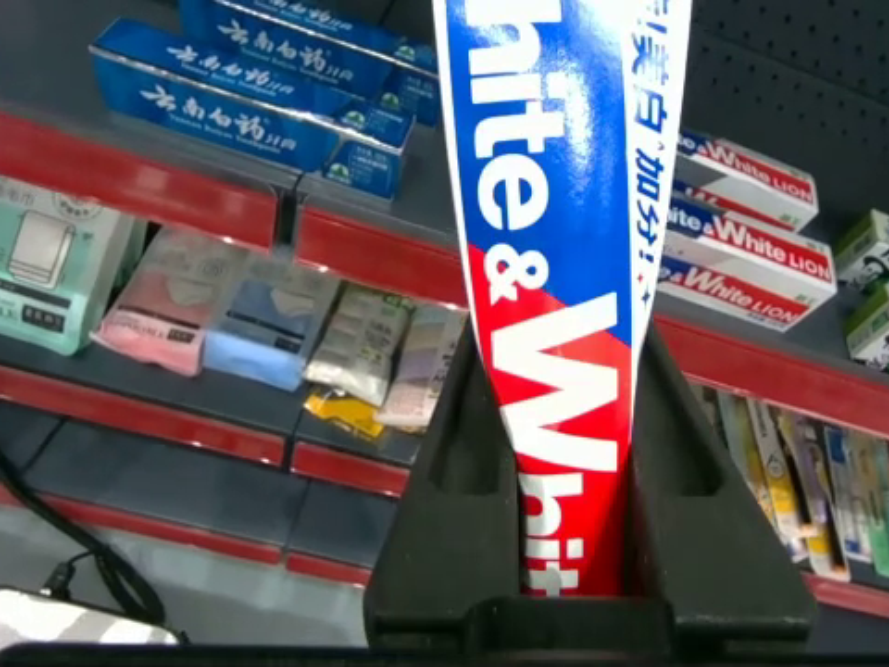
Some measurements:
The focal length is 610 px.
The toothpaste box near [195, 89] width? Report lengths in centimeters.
5.6 centimeters
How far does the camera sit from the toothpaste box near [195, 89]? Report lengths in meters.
0.360 meters
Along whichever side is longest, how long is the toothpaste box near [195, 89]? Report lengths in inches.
7.2 inches
